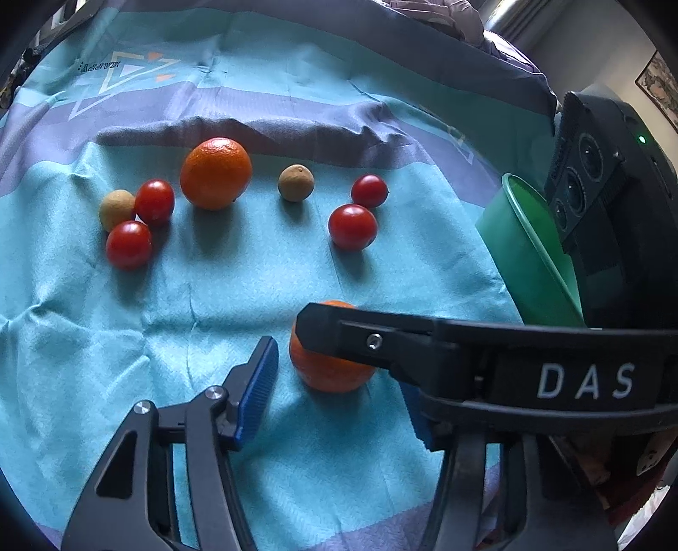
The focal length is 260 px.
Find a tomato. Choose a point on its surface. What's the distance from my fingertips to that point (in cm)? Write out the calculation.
Where the fingertips would meet: pixel (339, 345), depth ≈ 13.1 cm
Tomato: pixel (351, 224), depth ≈ 15.9 cm
Forward = object depth − fingertip depth = 15.9 − 13.1 = 2.8 cm
Right of the fingertips ≈ 0.8 cm
Down from the fingertips ≈ -6.7 cm
Straight-line distance = √(forward² + right² + down²) = √(2.8² + 0.8² + (-6.7)²) = 7.3 cm
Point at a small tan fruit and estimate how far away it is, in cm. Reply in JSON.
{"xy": [295, 182], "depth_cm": 16.5}
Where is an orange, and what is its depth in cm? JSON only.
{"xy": [215, 176], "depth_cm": 12.3}
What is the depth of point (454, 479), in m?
0.044
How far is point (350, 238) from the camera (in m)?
0.161
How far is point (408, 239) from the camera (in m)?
0.203
